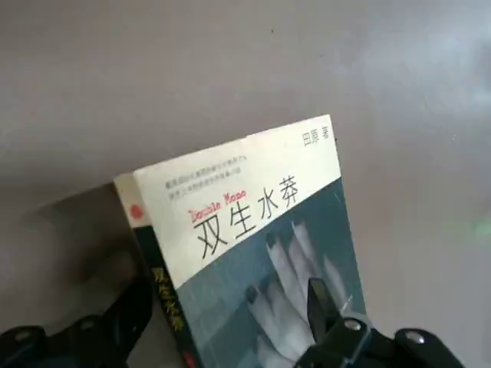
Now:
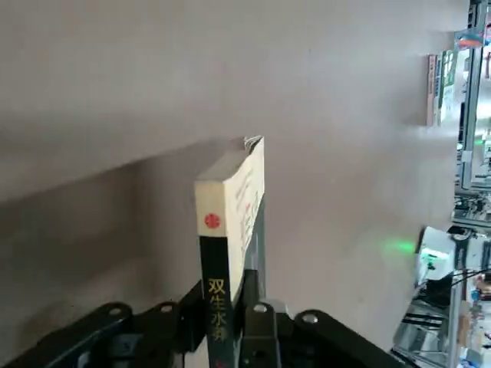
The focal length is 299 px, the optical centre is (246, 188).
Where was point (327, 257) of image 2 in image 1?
[459, 230]
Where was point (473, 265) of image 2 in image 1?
out of view
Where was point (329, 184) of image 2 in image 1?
[453, 140]
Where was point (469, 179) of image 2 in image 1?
out of view
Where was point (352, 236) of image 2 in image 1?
[478, 207]
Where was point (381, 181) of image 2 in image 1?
out of view
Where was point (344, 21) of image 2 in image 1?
out of view
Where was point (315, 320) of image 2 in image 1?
on the gripper
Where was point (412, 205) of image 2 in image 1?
out of view
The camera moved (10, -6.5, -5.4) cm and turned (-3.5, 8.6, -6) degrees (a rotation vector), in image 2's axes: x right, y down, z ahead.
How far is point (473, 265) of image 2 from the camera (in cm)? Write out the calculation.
Match in image 1: out of view, so can't triangulate
Depth by eye ≈ 101.6 cm
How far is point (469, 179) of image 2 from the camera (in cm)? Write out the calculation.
Match in image 1: out of view, so can't triangulate
Depth by eye ≈ 211.7 cm
